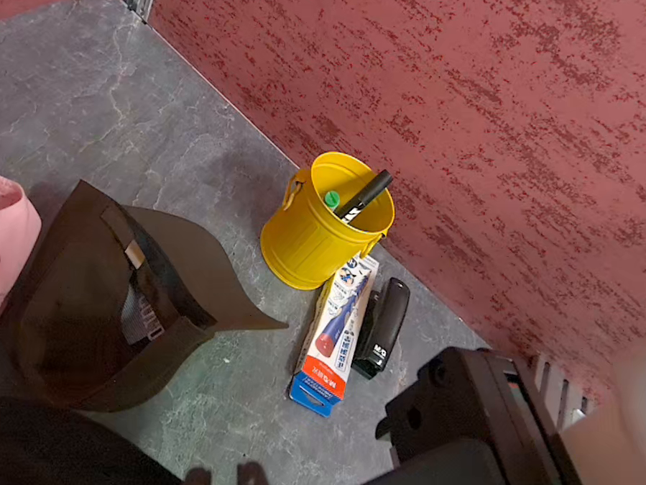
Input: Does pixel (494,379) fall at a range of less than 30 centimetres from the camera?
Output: Yes
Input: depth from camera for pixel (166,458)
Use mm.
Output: It's 382 millimetres away.
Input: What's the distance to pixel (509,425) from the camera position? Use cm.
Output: Approximately 14.4 centimetres.
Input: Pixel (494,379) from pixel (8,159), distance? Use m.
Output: approx 0.457 metres
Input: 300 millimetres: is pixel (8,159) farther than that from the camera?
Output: Yes
